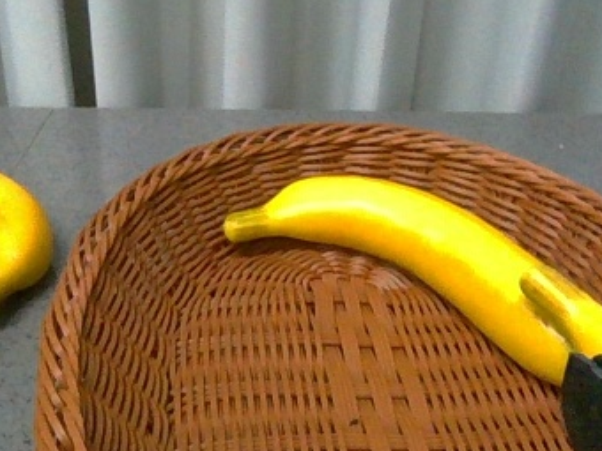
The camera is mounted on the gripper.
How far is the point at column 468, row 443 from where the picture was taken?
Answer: The point at column 468, row 443 sits about 0.291 m away.
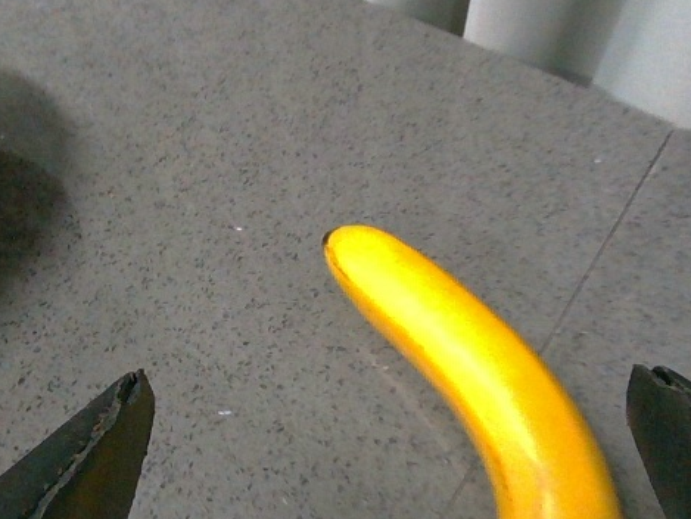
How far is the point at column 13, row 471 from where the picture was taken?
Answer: The point at column 13, row 471 sits about 0.073 m away.
